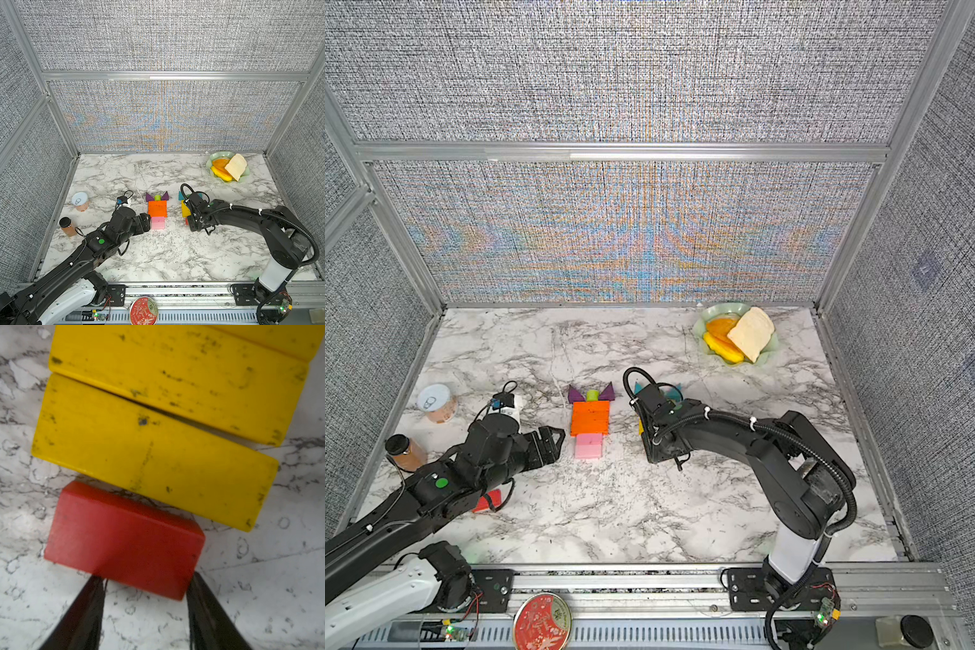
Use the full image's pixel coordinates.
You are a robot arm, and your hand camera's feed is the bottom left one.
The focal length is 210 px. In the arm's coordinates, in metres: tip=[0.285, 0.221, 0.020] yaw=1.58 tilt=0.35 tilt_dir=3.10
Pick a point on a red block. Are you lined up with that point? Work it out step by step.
Red block: at (123, 541)
Spot straight below the gripper: (149, 588)
Error right in the image ≈ -0.011 m
Error up in the image ≈ 0.023 m
Image right, in the arm's axes = (cos(yaw), sin(yaw)) = (cos(1.58), sin(1.58)) = (-0.009, 1.000)
Image up, in the arm's axes = (-sin(yaw), cos(yaw)) = (-1.000, -0.009)
Move = error right × image right + error up × image up = -0.011 × (-0.009, 1.000) + 0.023 × (-1.000, -0.009) = (-0.023, -0.011) m
Target = tip + move = (0.285, 0.221) + (-0.023, -0.011) = (0.262, 0.210) m
Length of the move = √((-0.023)² + (-0.011)²) = 0.025 m
Lined up (within 0.02 m)? 0.025 ≥ 0.02, so no
